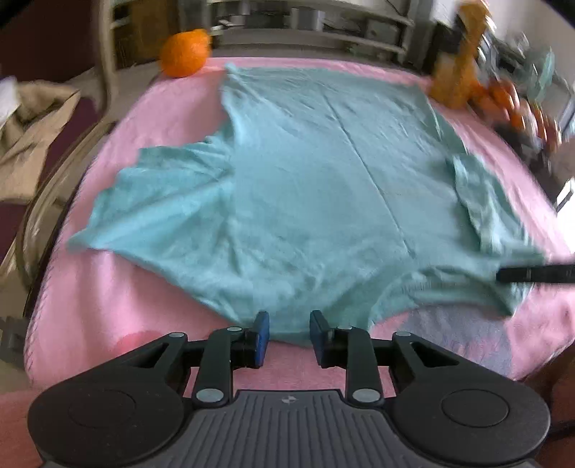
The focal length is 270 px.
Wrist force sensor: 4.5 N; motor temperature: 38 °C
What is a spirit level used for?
Checking if a surface is level
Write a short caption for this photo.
Teal garment spread on pink cloth
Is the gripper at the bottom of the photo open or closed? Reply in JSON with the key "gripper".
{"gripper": "open"}
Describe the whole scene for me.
A teal garment lies spread out on a pink cloth that covers a table. A black gripper reaches in from the bottom, and another dark finger-like part shows at the right edge. Orange items and other blurry things sit around the far end of the table.
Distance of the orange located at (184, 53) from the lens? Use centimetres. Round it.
around 34 cm
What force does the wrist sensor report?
4.5 N
